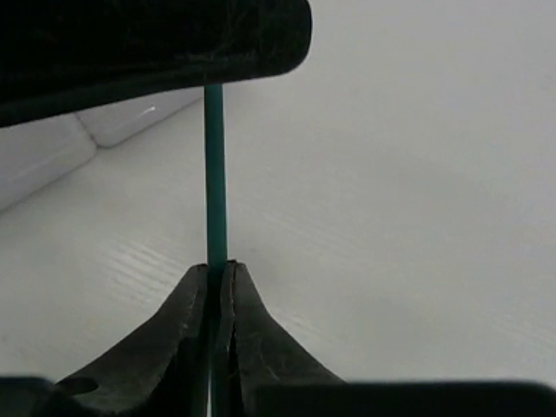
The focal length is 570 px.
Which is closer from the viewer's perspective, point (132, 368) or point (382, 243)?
point (132, 368)

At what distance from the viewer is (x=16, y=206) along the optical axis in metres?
0.34

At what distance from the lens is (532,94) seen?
1.168 feet

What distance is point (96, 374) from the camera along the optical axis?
0.08 meters

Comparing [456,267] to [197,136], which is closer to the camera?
[456,267]

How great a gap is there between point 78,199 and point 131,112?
0.204 ft

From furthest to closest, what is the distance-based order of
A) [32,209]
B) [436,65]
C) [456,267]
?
[436,65], [32,209], [456,267]

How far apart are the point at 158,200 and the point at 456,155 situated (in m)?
0.18

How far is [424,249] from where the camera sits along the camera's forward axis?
0.32m

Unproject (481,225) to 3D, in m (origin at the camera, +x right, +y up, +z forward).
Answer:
(0.113, -0.009, 0.326)

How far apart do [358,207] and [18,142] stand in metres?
0.19

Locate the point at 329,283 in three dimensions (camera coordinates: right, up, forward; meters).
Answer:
(0.028, -0.041, 0.316)

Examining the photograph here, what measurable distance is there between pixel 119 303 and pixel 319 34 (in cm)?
21.4

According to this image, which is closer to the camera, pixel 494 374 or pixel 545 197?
pixel 494 374

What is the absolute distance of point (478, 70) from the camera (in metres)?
0.36

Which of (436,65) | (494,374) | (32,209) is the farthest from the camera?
(436,65)

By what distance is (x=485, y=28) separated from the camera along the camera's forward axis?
376 millimetres

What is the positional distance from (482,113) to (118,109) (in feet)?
0.71

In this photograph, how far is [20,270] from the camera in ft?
1.06

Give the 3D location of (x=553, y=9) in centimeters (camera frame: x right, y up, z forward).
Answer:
(17.8, 12.9, 38.0)

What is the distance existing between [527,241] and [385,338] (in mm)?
96

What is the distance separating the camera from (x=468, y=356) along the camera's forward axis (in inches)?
11.78

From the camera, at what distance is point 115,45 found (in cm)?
8.5
